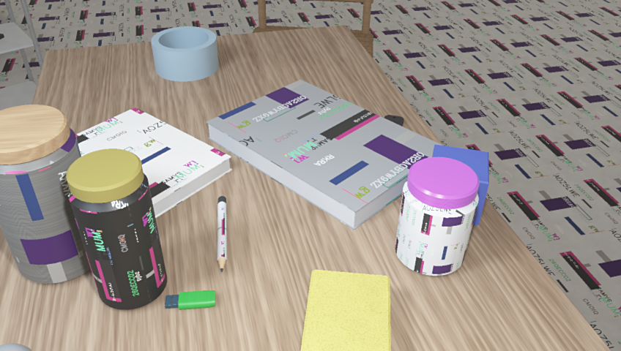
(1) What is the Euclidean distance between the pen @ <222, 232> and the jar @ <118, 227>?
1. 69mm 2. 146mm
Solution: 2.
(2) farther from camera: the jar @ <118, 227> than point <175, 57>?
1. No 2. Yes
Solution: 1.
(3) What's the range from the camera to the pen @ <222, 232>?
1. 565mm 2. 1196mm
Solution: 1.
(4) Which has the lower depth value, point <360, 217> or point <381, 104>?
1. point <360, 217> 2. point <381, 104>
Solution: 1.
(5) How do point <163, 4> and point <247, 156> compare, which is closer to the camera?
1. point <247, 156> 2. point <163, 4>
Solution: 1.
